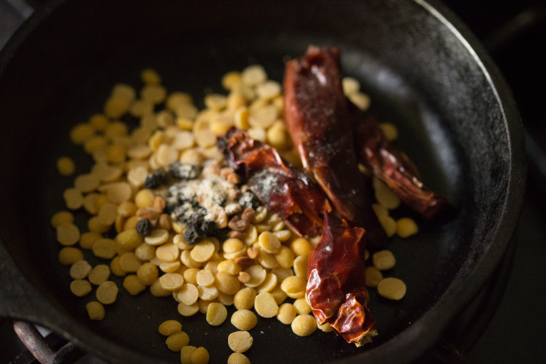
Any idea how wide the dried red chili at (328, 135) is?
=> 0.5 in
